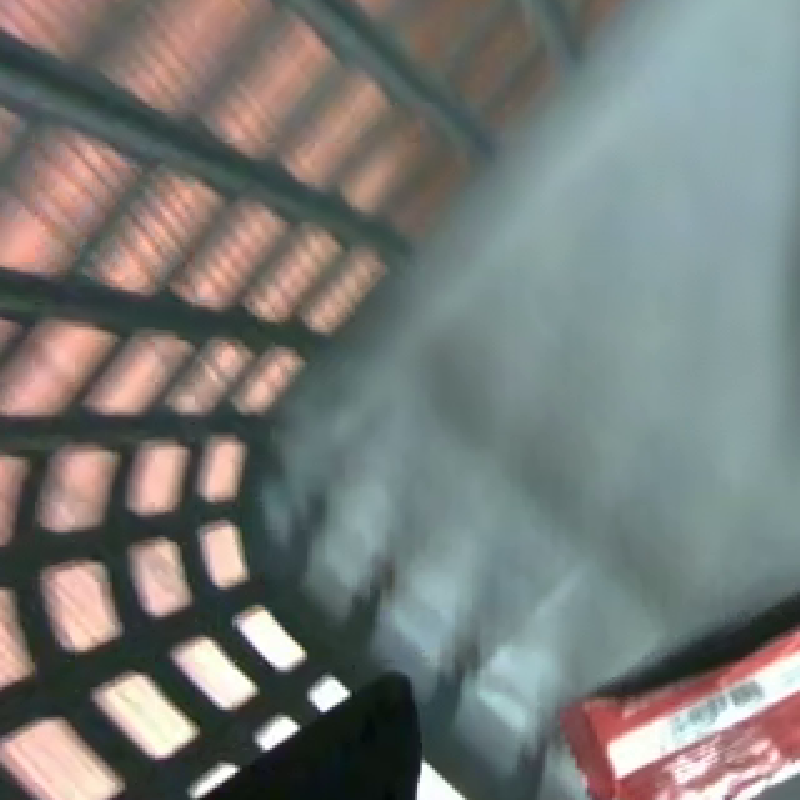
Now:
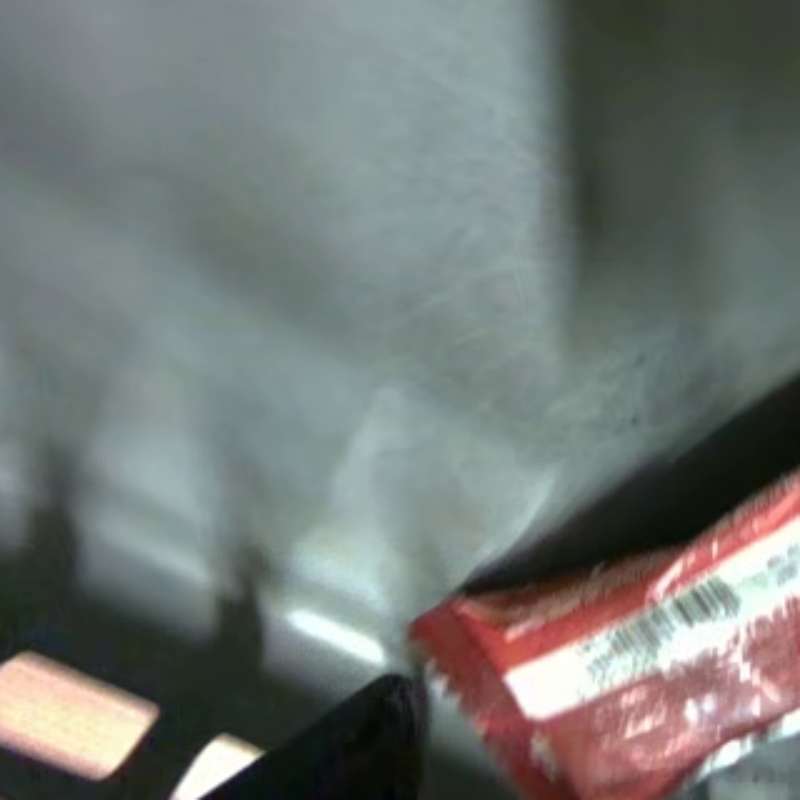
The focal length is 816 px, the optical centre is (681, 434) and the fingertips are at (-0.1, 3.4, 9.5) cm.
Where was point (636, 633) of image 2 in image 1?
[705, 709]
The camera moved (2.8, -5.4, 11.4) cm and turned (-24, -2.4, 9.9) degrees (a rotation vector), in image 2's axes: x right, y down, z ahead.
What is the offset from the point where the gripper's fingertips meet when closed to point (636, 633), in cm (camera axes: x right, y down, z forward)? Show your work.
Same point in image 1: (705, 709)
Lens distortion: small
Without the rotation = (705, 709) rotated by (24, 2.4, -9.9) degrees = (754, 348)
Parallax in y = 348 - 633 = -285 px
Pixels from centre = 348 - 434 = -86 px
Depth = (focal length × move down - pixels from centre × move ahead) / parallax = (816 × (-5.4) - (-86) × 11.4) / (-285) = (-4406.4 - (-980.4)) / (-285) = -3426 / (-285) = 12.0 cm
Right of the camera = (x - centre x) × depth / focal length = (636 - 681) × 12.0 / 816 = -0.7 cm
Down from the camera = (y - centre y) × depth / focal length = (633 - 434) × 12.0 / 816 = 2.9 cm
From the fingertips = (right, down, depth) - fingertips = (-0.7, 2.9, 12.0) - (-0.1, 3.4, 9.5) = (-0.6, -0.5, 2.5) cm
Would closing now pinch that exact spot? no
